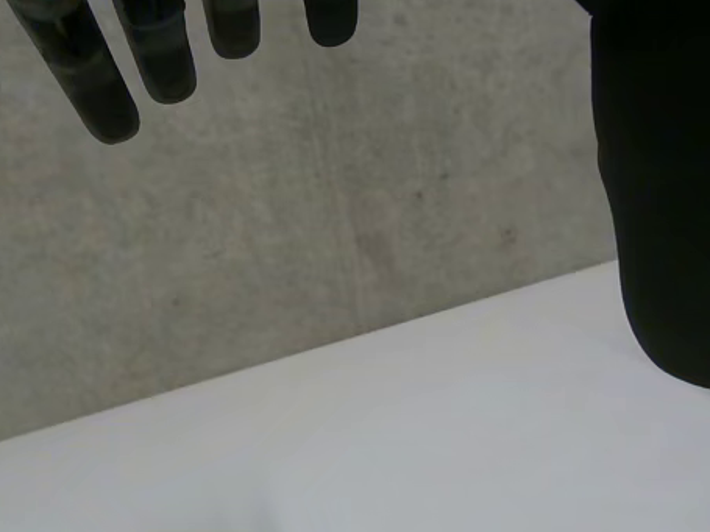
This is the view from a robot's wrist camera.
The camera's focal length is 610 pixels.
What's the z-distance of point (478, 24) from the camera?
~72.8 cm.
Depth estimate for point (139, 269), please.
~67.1 cm.
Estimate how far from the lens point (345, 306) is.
~75.2 cm.
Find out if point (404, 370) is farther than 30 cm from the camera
Yes.
